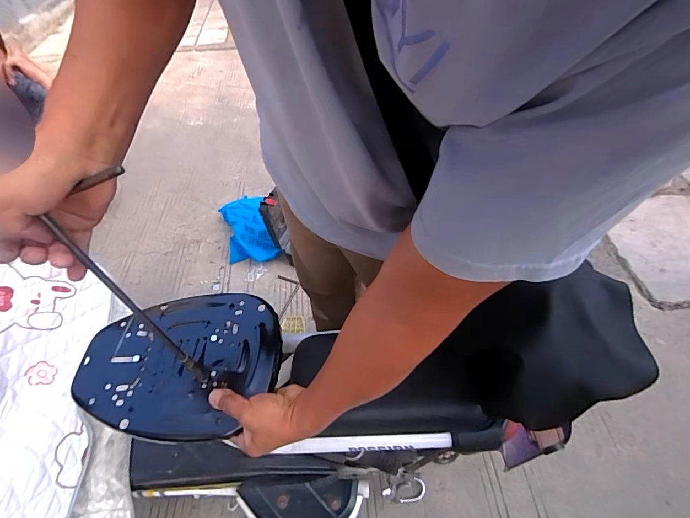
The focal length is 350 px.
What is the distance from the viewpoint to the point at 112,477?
701mm

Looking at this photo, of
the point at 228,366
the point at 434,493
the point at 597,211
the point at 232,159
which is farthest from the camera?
the point at 232,159

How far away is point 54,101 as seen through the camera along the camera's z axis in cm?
30.5

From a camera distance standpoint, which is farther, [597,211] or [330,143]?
[330,143]

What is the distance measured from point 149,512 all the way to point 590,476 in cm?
124.5

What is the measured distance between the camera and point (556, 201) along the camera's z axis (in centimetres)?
19.5

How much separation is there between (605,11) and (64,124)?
0.382 m

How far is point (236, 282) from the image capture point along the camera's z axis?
144.9cm

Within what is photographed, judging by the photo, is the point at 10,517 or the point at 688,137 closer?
the point at 688,137

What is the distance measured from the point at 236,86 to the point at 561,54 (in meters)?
2.527

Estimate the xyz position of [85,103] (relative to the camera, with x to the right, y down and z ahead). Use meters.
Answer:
(-0.230, -0.138, 0.316)

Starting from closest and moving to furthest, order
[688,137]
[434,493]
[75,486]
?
[688,137]
[75,486]
[434,493]

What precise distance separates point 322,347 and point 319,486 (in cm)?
36.5

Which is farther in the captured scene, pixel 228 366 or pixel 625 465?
pixel 625 465

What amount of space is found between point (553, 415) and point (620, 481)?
3.107 feet

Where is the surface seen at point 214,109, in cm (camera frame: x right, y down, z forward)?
(-80.9, -92.2, 219.9)

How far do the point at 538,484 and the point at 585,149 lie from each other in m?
1.141

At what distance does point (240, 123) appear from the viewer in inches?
83.14

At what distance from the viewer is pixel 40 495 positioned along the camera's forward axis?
2.008 feet

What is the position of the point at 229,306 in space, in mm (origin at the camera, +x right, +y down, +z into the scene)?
(-186, 77, 569)

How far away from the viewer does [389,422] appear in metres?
0.547

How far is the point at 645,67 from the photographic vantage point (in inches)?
5.37

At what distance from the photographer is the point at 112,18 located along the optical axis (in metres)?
0.310
